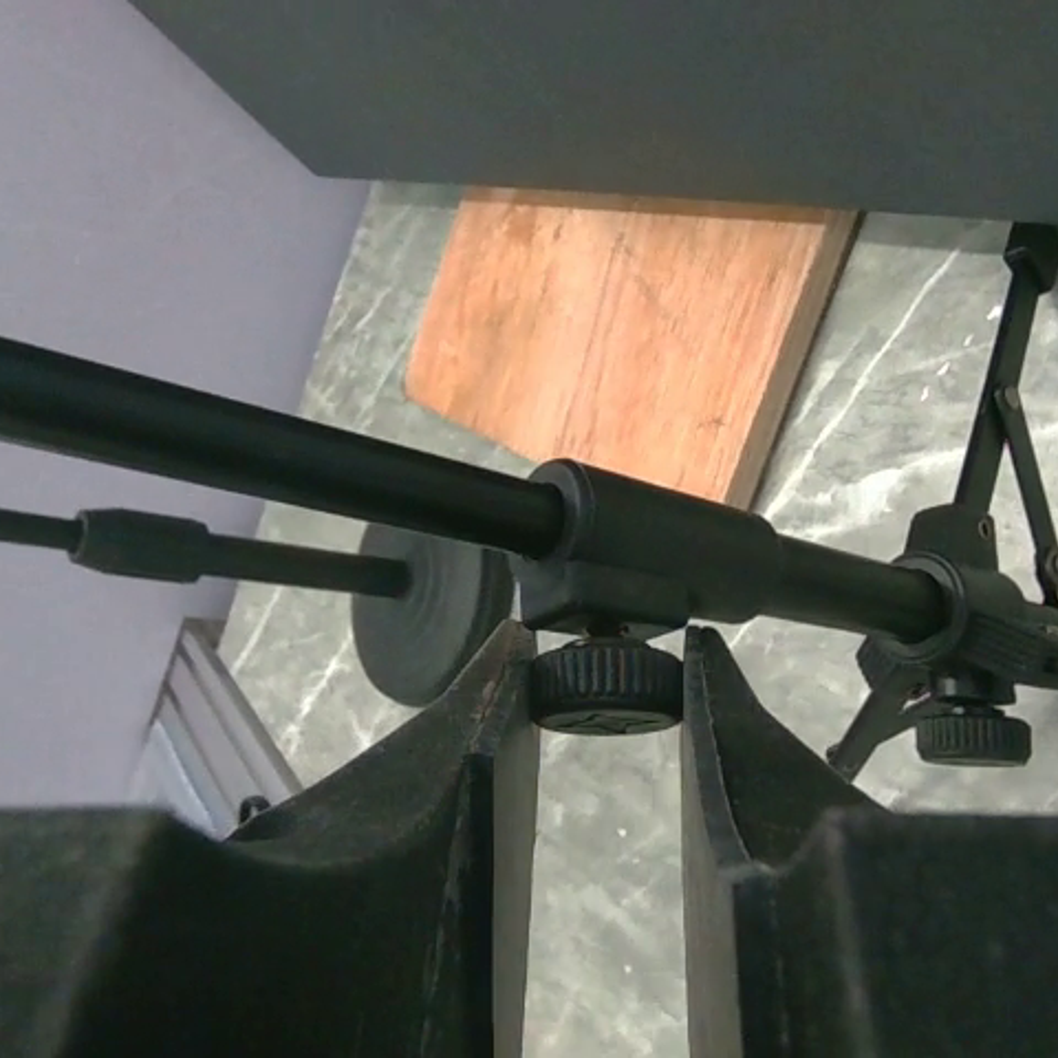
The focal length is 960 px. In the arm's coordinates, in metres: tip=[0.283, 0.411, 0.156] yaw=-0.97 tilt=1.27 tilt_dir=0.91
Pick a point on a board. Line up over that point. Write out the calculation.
Board: at (627, 331)
Going straight down, the gripper lands at: (879, 682)
Error right in the picture ~ -0.124 m
Error up in the picture ~ 0.142 m
Picture right, in the arm's axes = (cos(yaw), sin(yaw)) = (cos(-0.97), sin(-0.97)) = (0.565, -0.825)
Picture up, in the arm's axes = (-sin(yaw), cos(yaw)) = (0.825, 0.565)
Move = error right * picture right + error up * picture up = -0.124 * (0.565, -0.825) + 0.142 * (0.825, 0.565) = (0.047, 0.183) m
New position = tip + move = (0.283, 0.411) + (0.047, 0.183) = (0.330, 0.594) m
Distance to move = sqrt(0.047**2 + 0.183**2) = 0.189 m
Lined up before moving (within 0.02 m)? 0.189 >= 0.02, so no
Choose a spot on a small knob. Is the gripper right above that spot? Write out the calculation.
Small knob: at (605, 684)
Going straight down, the gripper lands at: (879, 682)
Error right in the picture ~ 0.018 m, after correcting for the viewing angle (in raw pixels, the point is left of the landing spot)
Error up in the picture ~ -0.009 m
Picture right, in the arm's axes = (cos(yaw), sin(yaw)) = (cos(-0.97), sin(-0.97)) = (0.565, -0.825)
Picture up, in the arm's axes = (-sin(yaw), cos(yaw)) = (0.825, 0.565)
Move = error right * picture right + error up * picture up = 0.018 * (0.565, -0.825) + (-0.009) * (0.825, 0.565) = (0.003, -0.020) m
New position = tip + move = (0.283, 0.411) + (0.003, -0.020) = (0.286, 0.391) m
Distance to move = sqrt(0.003**2 + (-0.020)**2) = 0.02022 m
Lined up (within 0.02 m)? 0.02022 >= 0.02, so no
